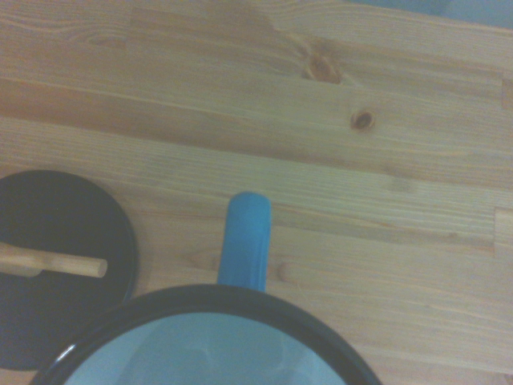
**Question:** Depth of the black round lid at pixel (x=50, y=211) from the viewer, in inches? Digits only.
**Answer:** 15.4

